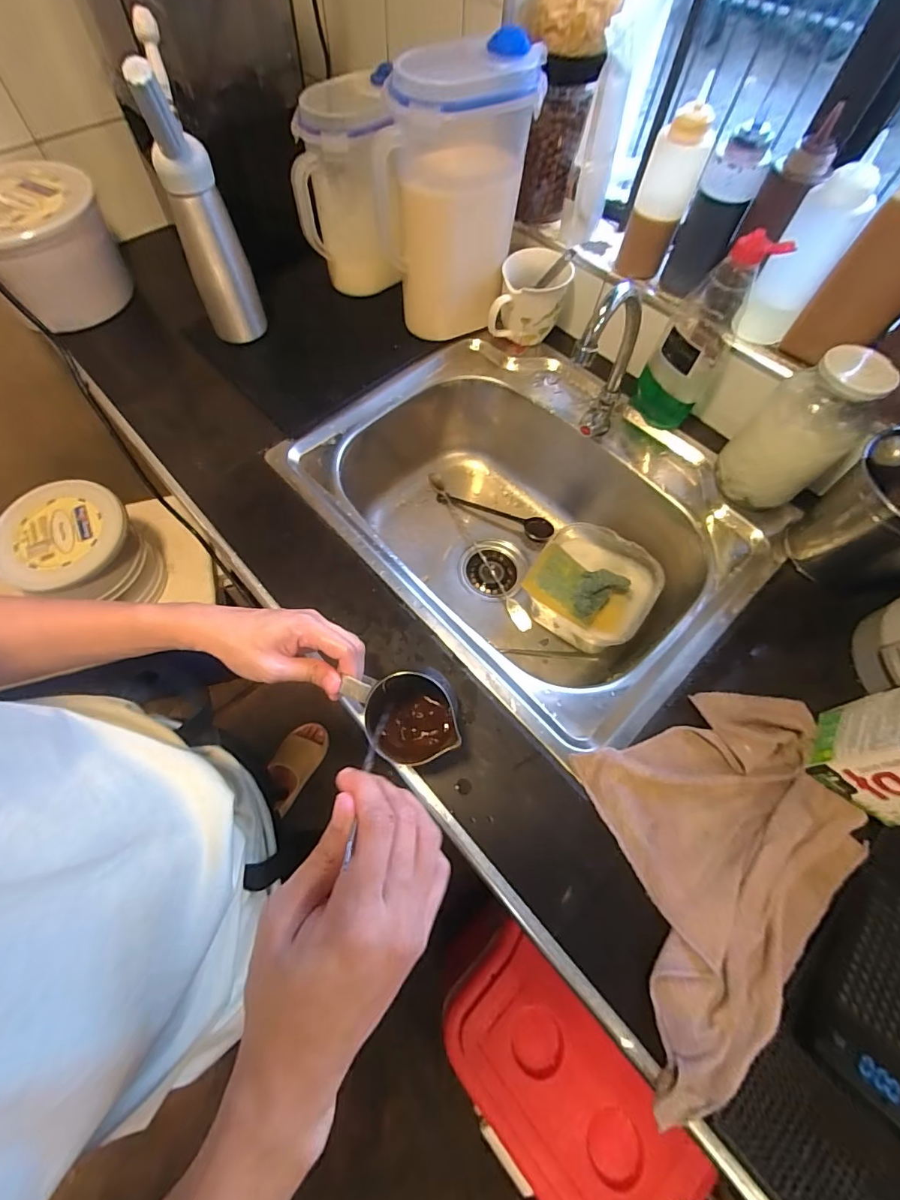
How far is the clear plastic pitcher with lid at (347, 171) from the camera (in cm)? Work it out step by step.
Edges: (340, 75), (349, 297)
Physical size parallel to the image plane ≈ 31.5 cm
Size in pixels = √((349 − 340)² + (297 − 75)²) = 222 px
Focal length ≈ 470 px
Depth = focal length × physical size / size in pixels = 470 × 31.5 / 222 = 66.7 cm
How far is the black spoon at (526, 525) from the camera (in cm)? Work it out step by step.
Edges: (437, 488), (550, 537)
Physical size parallel to the image plane ≈ 20.5 cm
Size in pixels = √((550 − 437)² + (537 − 488)²) = 123 px
Depth = focal length × physical size / size in pixels = 470 × 20.5 / 123 = 78.3 cm
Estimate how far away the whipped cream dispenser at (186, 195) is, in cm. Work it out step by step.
Edges: (132, 15), (253, 343)
Physical size parallel to the image plane ≈ 44.5 cm
Size in pixels = √((253 − 132)² + (343 − 15)²) = 350 px
Depth = focal length × physical size / size in pixels = 470 × 44.5 / 350 = 59.8 cm
